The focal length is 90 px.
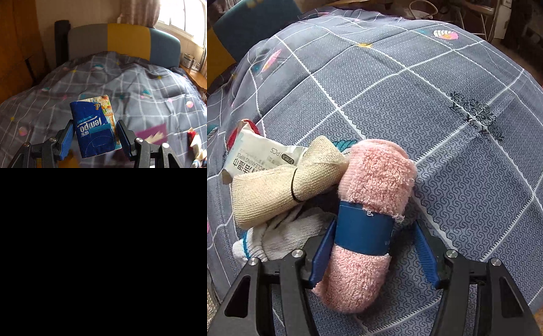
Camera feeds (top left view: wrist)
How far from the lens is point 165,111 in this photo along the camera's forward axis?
0.392 meters

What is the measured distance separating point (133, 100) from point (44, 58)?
4.091 feet

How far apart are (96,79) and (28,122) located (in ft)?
1.450

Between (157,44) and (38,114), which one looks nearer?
(38,114)

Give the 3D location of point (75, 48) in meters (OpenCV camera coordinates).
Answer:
(-0.248, -0.335, 0.814)

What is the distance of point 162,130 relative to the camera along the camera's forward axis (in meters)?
0.179

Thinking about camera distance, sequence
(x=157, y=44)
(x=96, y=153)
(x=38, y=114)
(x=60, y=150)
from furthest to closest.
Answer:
(x=157, y=44), (x=38, y=114), (x=96, y=153), (x=60, y=150)

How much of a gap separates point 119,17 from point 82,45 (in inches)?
19.44

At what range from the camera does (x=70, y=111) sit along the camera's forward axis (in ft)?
1.264

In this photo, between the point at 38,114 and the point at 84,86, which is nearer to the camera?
the point at 38,114

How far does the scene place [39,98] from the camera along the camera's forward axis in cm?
46.2

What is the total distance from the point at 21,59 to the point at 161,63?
140.2 cm

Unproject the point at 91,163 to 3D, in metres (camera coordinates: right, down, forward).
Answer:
(-0.033, 0.251, 0.218)

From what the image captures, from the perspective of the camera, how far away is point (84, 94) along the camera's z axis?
0.425 meters

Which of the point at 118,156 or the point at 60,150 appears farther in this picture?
the point at 118,156

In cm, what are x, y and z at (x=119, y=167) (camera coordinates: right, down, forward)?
(6.1, 26.0, 20.8)

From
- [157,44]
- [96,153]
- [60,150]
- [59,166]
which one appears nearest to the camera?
[60,150]

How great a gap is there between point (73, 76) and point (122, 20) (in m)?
0.772

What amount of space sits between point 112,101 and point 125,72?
0.212m

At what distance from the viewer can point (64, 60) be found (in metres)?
0.927

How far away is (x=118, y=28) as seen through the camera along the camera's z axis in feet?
2.327

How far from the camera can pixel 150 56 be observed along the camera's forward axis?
0.749 metres

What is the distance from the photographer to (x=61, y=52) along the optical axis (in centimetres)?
89.3
